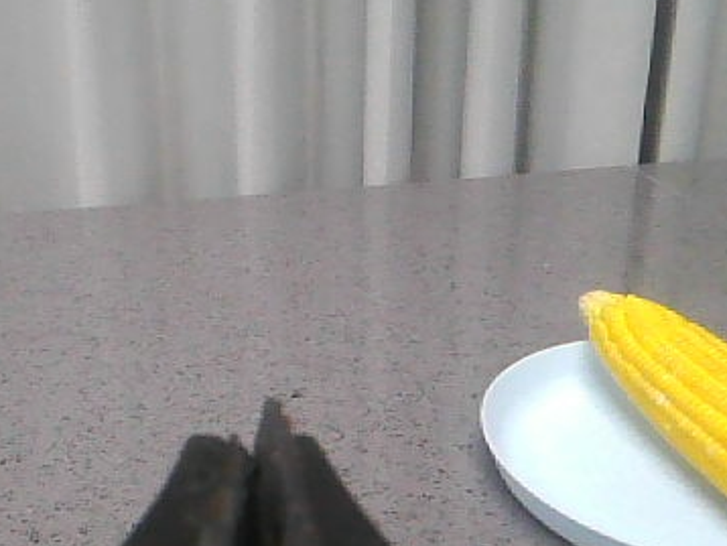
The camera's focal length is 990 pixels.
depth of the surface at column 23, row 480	43.5 centimeters
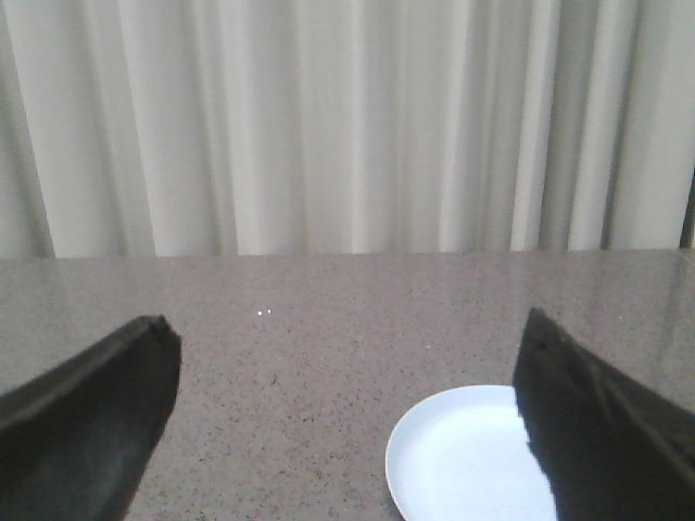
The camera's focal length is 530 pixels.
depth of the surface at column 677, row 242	78.5 centimeters
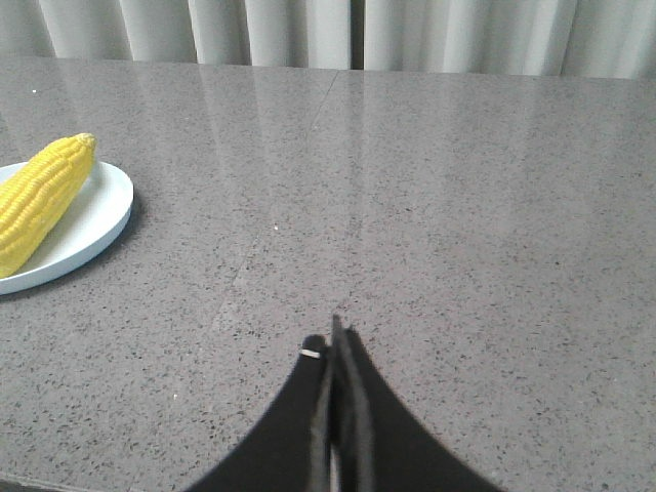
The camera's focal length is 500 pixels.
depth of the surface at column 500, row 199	45.7 centimeters
